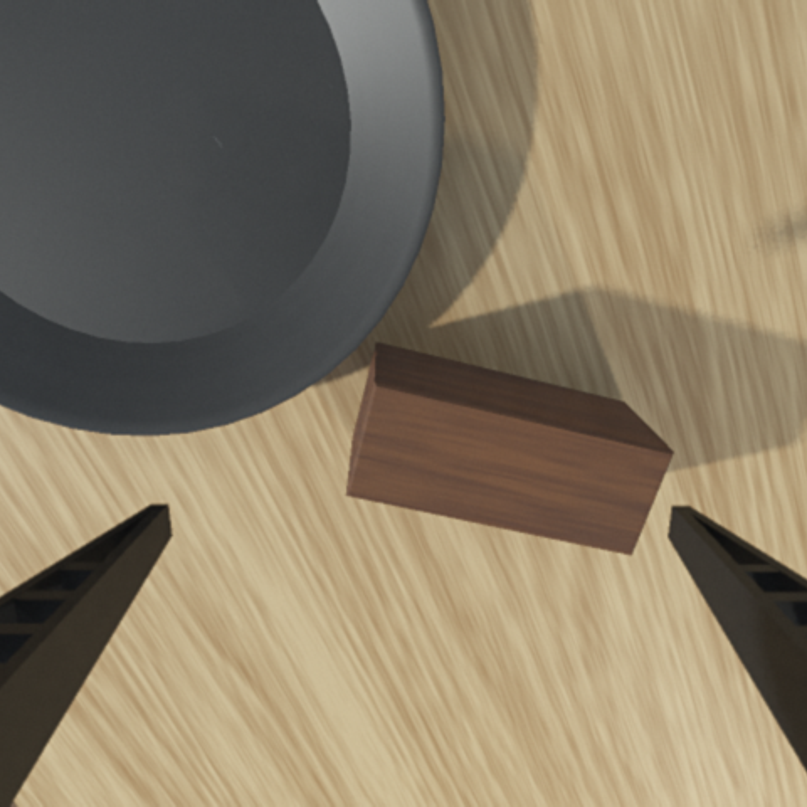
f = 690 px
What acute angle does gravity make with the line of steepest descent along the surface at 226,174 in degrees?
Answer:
90 degrees
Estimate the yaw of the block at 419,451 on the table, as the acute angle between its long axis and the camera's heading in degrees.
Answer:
71 degrees
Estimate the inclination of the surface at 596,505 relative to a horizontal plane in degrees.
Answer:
0 degrees
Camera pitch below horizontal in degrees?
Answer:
71 degrees
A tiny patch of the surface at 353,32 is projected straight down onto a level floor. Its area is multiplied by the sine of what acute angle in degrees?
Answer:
61 degrees
